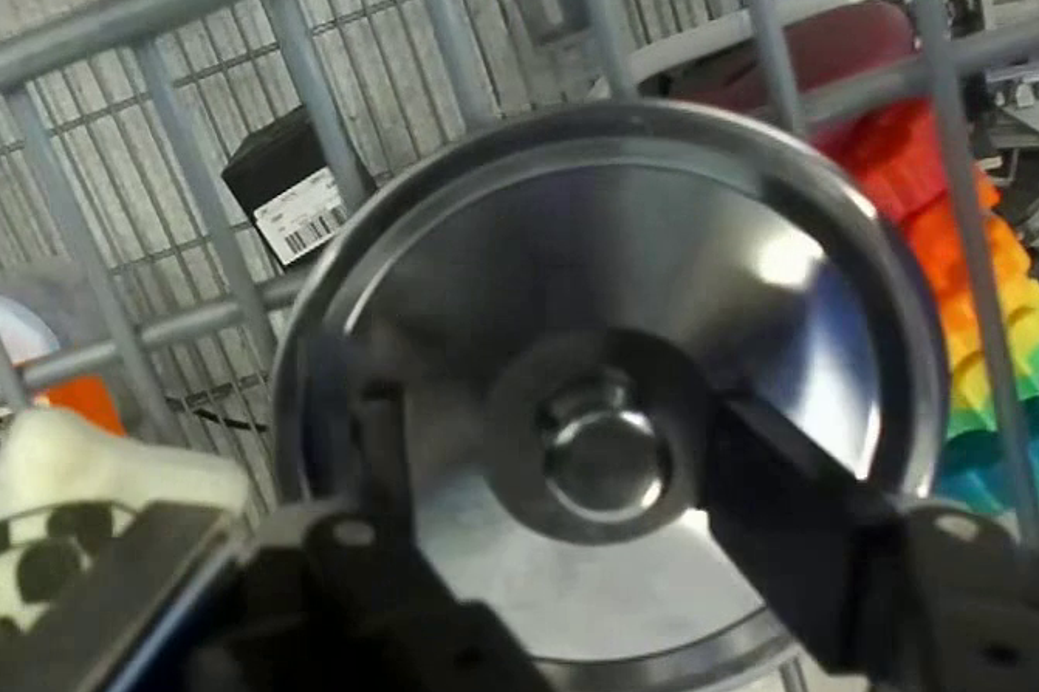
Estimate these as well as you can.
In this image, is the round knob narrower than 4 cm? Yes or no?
Yes.
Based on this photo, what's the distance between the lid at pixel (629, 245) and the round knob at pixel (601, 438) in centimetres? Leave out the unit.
2.8
